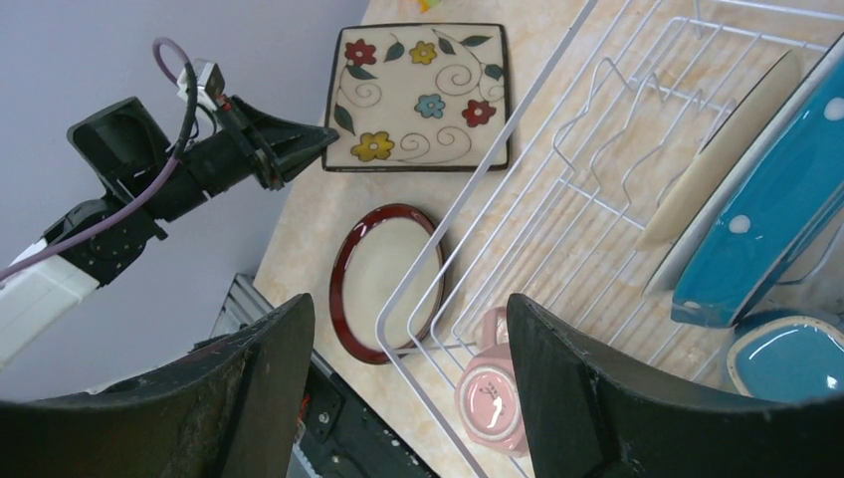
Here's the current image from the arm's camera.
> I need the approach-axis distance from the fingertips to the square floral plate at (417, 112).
14.6 inches
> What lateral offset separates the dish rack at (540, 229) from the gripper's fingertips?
right 5.0 inches
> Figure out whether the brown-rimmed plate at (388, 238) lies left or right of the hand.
left
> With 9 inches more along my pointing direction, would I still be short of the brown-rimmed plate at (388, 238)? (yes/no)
yes
